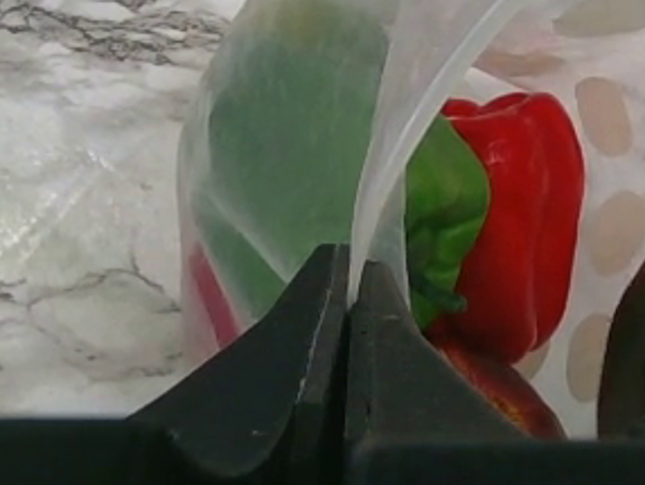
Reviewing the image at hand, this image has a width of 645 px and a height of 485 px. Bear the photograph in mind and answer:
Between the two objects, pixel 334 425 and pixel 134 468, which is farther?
pixel 334 425

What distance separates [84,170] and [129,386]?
8.4 centimetres

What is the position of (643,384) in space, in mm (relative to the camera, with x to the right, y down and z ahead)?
(52, 23, 141)

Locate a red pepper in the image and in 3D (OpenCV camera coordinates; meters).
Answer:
(515, 217), at (0.057, -0.008, 0.260)

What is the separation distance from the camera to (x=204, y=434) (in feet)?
0.252

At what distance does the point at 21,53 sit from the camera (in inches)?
13.56

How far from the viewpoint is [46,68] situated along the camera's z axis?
1.134 feet

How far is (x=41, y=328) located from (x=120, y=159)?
0.070 m

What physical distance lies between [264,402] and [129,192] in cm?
27.5

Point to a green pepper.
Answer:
[289, 116]

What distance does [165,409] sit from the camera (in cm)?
8.5

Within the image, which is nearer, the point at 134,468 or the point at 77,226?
the point at 134,468

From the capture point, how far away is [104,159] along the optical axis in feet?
1.141

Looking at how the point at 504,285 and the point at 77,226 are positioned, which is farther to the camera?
the point at 77,226

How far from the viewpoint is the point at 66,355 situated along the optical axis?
34.2cm

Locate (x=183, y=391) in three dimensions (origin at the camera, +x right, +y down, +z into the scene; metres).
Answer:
(-0.014, 0.015, 0.090)

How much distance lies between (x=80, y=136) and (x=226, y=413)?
0.929 feet

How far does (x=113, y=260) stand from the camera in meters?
0.347

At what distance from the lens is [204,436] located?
76 millimetres
